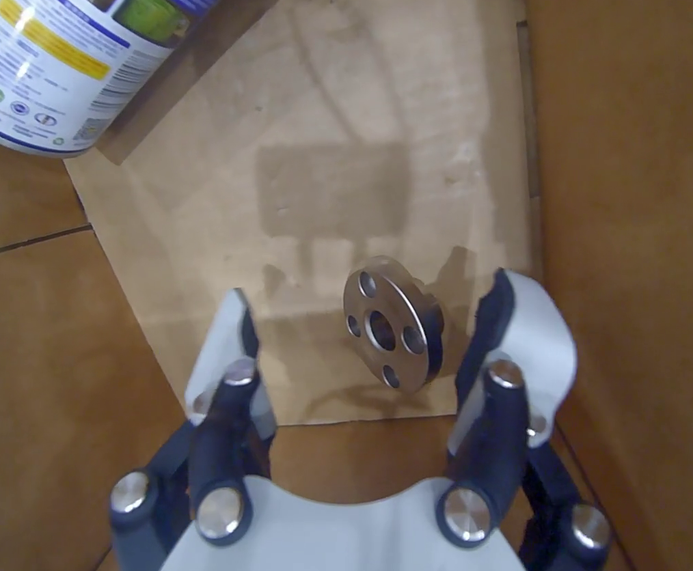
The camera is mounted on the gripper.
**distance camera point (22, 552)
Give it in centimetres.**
about 12.1 centimetres

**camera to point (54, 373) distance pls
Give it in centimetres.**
about 15.0 centimetres

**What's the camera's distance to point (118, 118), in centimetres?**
about 15.3 centimetres

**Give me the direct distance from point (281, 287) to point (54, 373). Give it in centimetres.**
about 11.2 centimetres

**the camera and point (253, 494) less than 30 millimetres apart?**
no

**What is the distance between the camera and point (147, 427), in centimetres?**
about 19.3 centimetres

